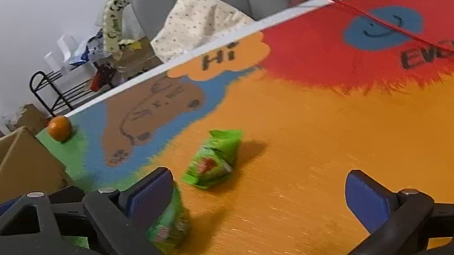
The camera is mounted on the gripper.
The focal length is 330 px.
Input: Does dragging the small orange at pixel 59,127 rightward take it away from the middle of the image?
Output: no
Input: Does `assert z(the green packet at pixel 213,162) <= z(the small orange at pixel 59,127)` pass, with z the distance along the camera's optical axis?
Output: yes
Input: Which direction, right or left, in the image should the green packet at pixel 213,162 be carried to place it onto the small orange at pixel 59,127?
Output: left
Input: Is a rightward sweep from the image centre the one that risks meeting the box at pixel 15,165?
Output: no
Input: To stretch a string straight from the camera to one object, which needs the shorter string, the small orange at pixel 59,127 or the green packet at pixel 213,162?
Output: the green packet
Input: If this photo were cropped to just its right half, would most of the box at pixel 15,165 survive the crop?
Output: no
